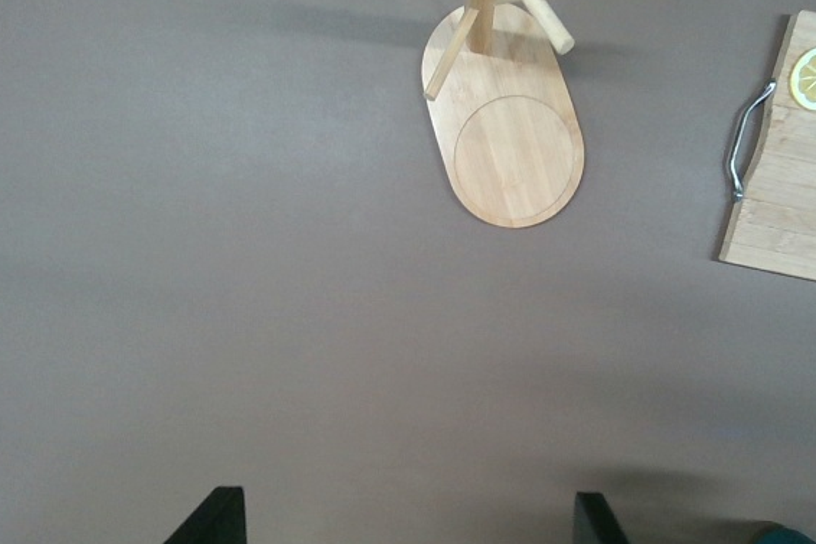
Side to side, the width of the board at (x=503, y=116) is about 13.5cm.
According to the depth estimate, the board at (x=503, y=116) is 55.1cm from the camera.
